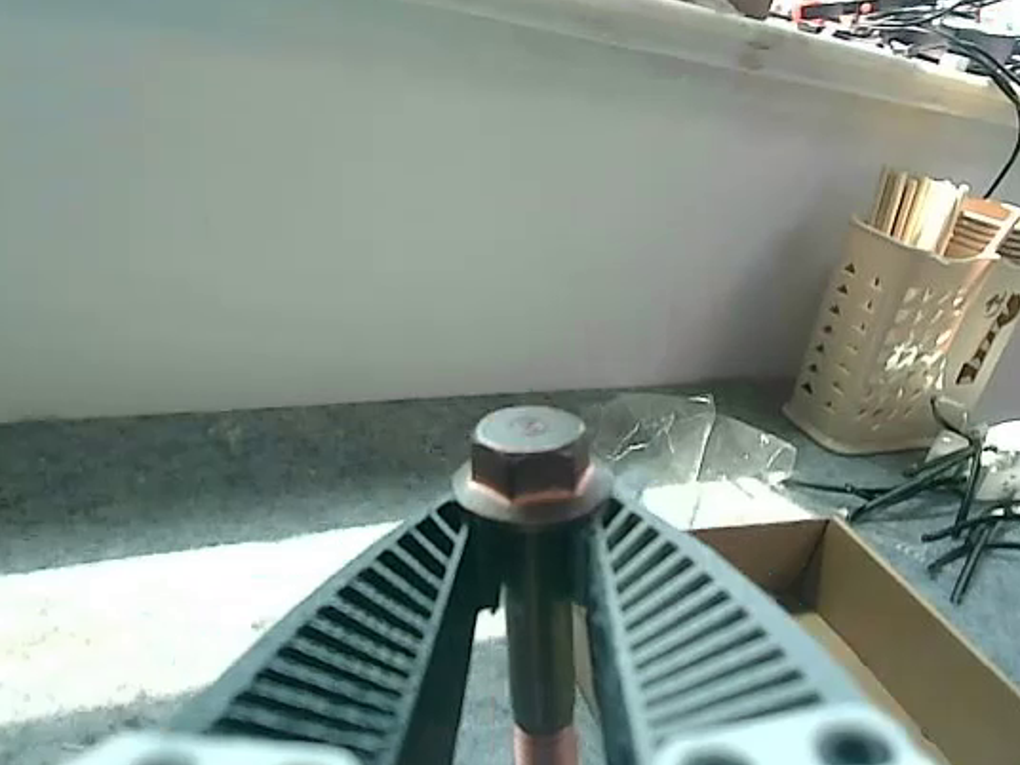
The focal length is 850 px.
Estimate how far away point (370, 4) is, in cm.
42.7
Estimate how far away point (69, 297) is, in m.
0.435
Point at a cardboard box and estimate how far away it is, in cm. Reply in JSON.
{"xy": [904, 655], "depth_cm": 39.3}
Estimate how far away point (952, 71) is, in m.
0.609
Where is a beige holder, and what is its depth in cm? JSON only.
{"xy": [901, 303], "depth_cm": 57.4}
